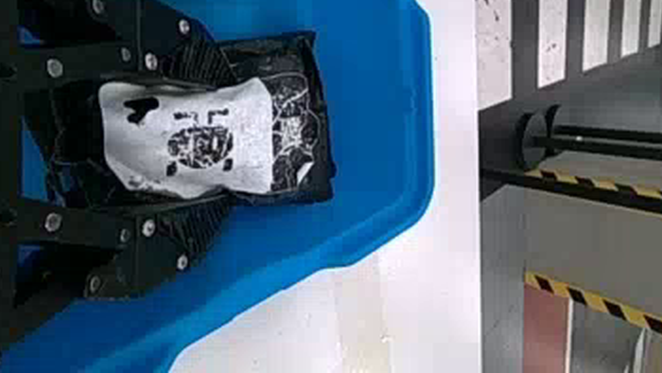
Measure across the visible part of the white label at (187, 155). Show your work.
True span ≈ 4.5 cm
Edges: (186, 91), (189, 197)
Span in the image = √((189 - 186)² + (197 - 91)²) = 106 px
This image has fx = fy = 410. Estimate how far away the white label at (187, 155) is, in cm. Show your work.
Depth = focal length · true span / span in the image = 410 · 4.5 / 106 = 17.4 cm
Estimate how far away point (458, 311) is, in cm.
43.7
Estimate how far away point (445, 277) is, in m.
0.410
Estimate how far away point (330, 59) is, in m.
0.250
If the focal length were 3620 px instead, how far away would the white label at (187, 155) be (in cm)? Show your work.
Depth = focal length · true span / span in the image = 3620 · 4.5 / 106 = 153.7 cm
